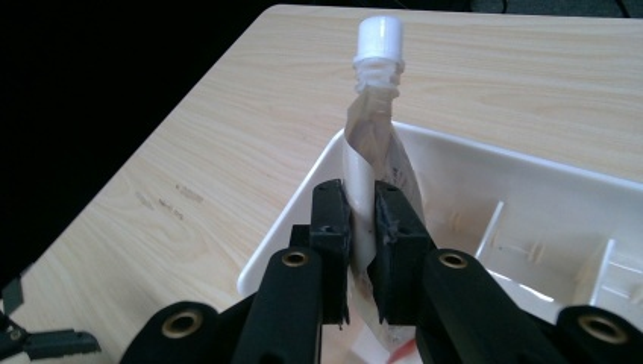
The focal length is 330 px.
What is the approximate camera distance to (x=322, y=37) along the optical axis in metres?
0.419

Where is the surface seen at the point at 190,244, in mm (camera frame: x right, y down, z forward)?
(-127, 61, 319)

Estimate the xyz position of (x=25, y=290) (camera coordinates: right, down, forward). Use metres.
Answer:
(-0.336, 0.124, 0.372)

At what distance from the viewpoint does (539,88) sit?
0.270 meters

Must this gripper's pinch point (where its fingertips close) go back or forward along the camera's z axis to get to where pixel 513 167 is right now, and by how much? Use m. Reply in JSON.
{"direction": "forward", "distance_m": 0.043}

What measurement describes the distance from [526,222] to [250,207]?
0.740 ft

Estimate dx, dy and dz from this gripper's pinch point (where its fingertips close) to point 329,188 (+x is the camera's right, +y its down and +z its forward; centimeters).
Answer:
(-0.6, -0.4, -1.1)

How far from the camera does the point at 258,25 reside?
0.496 meters

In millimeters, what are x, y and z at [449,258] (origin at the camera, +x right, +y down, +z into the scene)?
(28, 16, 70)

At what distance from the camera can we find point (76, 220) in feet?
1.324

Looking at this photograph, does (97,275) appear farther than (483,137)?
Yes

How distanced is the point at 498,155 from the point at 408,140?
0.159 feet

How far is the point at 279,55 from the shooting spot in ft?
1.416

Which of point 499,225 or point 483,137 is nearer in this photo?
point 499,225

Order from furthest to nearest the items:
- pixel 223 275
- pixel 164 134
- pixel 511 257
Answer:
pixel 164 134
pixel 223 275
pixel 511 257

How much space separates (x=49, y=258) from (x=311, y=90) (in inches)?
14.38

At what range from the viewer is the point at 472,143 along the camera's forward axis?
0.533 ft

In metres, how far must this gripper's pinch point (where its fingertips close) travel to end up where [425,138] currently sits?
0.086

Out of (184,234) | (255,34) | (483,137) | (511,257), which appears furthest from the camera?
(255,34)

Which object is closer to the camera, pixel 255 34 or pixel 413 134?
pixel 413 134

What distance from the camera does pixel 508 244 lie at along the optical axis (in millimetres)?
212

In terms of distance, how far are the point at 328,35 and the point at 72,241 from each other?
398mm

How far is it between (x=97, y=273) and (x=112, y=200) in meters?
0.094

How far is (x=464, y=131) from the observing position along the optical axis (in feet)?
0.902

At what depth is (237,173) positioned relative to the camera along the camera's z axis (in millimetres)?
347

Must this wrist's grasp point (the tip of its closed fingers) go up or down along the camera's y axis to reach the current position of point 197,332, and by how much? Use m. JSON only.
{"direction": "down", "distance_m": 0.018}

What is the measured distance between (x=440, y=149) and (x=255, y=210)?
0.190 metres
